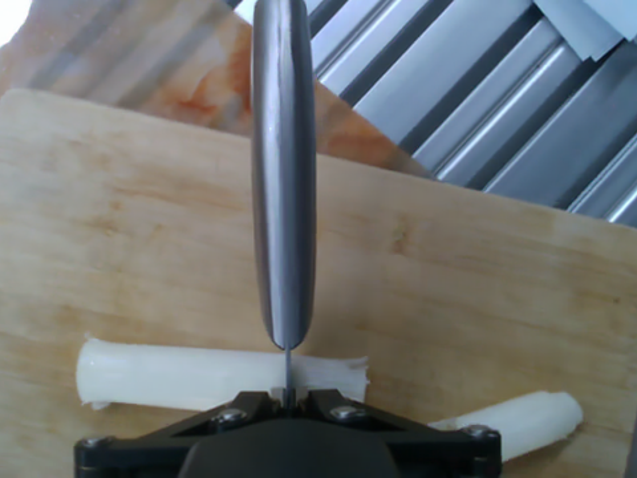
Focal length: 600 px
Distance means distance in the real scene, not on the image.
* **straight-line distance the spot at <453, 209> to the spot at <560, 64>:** 10cm
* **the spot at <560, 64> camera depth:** 32cm
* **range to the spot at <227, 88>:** 31cm
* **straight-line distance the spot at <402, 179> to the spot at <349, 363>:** 9cm
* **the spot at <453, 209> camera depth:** 29cm
